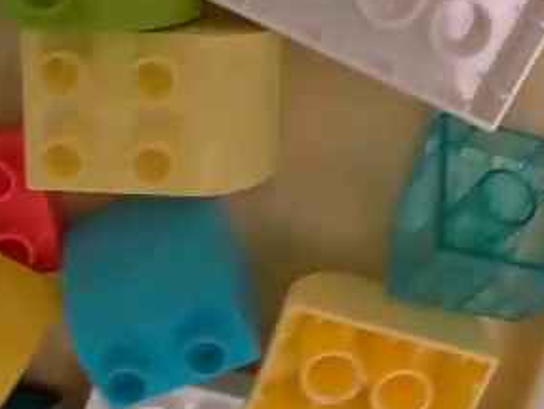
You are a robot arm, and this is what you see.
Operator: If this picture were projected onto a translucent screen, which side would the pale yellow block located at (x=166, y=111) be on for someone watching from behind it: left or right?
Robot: Right.
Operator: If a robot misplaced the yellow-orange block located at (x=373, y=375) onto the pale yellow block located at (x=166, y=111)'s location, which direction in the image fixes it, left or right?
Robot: Right.
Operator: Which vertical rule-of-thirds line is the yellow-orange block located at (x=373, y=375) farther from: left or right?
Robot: Left.
